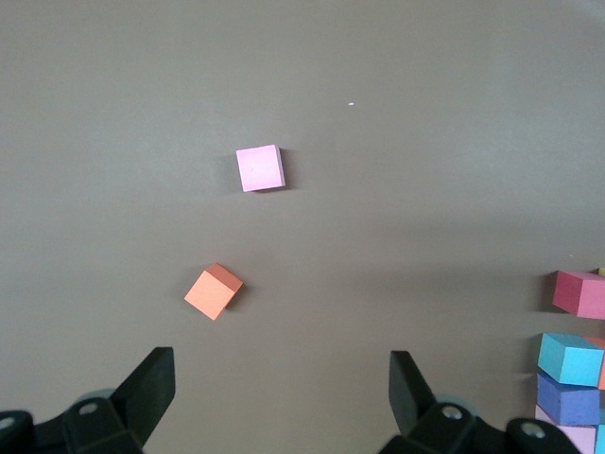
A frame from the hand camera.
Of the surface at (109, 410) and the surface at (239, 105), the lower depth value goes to the surface at (109, 410).
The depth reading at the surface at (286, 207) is 61.7 centimeters.
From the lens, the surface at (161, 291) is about 64.5 centimeters away.
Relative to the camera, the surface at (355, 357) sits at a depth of 64.5 centimeters.
